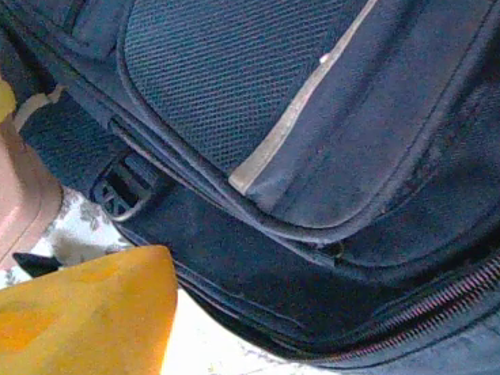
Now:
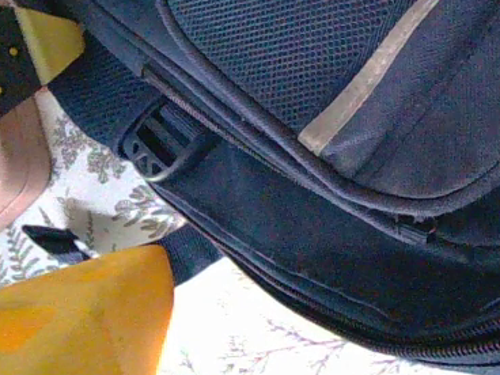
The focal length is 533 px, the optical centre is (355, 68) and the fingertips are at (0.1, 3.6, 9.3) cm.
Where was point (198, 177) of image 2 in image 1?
[158, 217]
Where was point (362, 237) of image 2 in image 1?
[288, 264]
